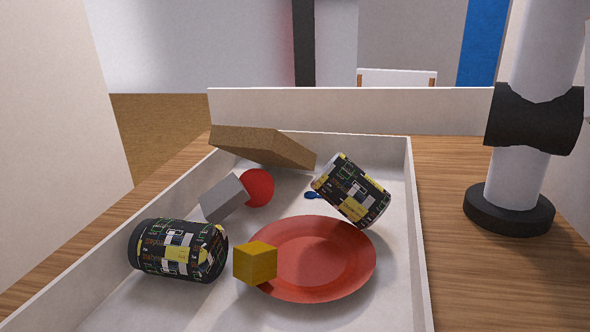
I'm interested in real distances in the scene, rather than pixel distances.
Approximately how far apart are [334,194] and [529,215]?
0.988ft

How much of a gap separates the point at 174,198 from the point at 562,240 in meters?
0.619

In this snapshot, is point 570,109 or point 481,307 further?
point 570,109

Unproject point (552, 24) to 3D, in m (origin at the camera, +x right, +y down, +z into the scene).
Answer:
(0.326, -0.179, 0.426)

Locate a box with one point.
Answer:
[263, 146]

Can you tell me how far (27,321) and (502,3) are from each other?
2.906 metres

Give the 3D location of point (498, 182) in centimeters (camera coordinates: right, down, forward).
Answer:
(32.2, 2.7, 53.4)

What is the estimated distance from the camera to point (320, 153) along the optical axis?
2.623 ft

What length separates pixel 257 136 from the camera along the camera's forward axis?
0.586 metres

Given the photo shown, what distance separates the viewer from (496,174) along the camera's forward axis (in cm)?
53.5

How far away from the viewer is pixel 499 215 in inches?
20.58

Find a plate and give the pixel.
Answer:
(317, 258)

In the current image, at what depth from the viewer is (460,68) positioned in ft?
8.335

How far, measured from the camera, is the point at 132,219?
0.482 meters

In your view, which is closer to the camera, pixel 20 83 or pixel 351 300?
pixel 351 300

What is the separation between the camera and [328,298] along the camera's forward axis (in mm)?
405

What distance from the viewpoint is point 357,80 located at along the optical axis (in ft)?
6.137

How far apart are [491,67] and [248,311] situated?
2.735 meters

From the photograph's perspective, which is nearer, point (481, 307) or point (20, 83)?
point (481, 307)

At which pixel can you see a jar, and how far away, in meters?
(179, 249), 0.426 meters

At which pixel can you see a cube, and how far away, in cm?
(255,263), 40.7 cm
